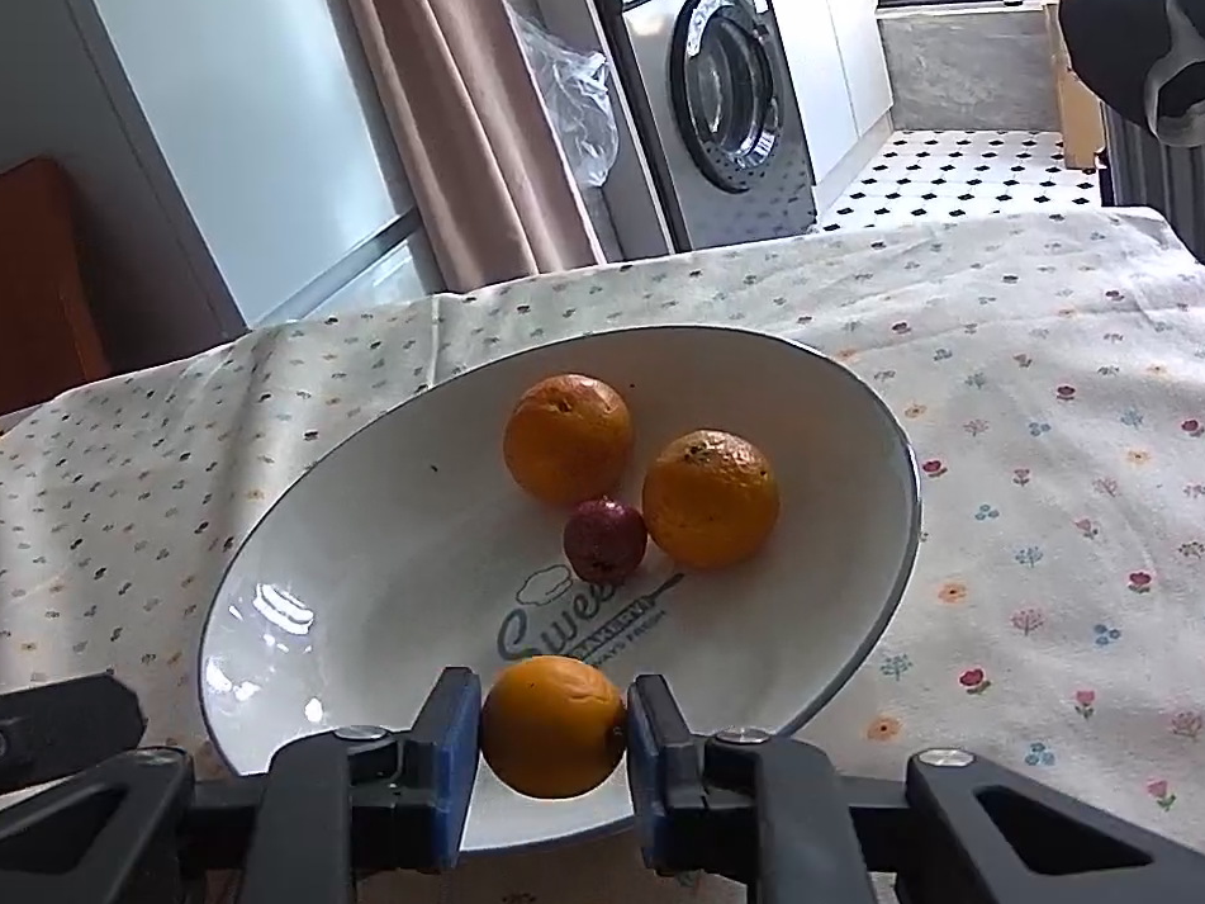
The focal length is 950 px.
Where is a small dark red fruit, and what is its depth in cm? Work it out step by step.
Pixel: (606, 538)
Endpoints: (605, 497), (605, 586)
Size in the image = 586 − 497 = 89 px
True size ≈ 2.6 cm
Depth = focal length × true size ÷ size in the image = 950 × 2.6 ÷ 89 = 27.8 cm
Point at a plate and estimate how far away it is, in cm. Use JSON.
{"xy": [331, 607], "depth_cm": 29.3}
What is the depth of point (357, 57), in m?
1.15
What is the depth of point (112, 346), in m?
1.24
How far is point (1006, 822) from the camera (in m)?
0.08
